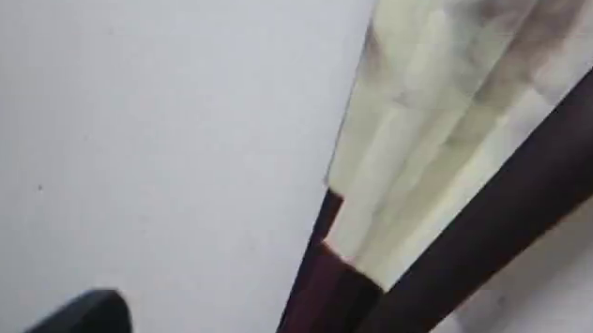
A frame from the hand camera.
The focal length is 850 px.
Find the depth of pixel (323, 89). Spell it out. Twenty-five centimetres.
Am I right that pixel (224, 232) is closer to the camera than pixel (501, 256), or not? No.
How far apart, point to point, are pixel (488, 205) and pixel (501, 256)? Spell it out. One centimetre.
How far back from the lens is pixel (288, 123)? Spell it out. Twenty-six centimetres.
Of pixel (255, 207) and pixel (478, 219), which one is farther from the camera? Pixel (255, 207).
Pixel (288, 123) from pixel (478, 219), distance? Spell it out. Eleven centimetres.
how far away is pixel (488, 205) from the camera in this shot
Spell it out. Sixteen centimetres.
